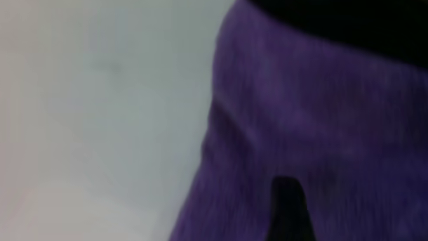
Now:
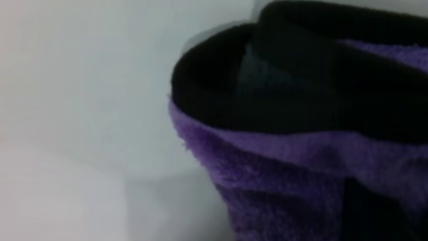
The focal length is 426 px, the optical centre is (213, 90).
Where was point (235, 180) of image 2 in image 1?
moved
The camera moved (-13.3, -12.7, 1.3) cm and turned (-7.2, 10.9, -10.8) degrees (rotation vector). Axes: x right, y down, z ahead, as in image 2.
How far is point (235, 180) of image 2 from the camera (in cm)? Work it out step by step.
Match in image 1: it moved, so can't triangulate
Estimated depth ≈ 10.2 cm
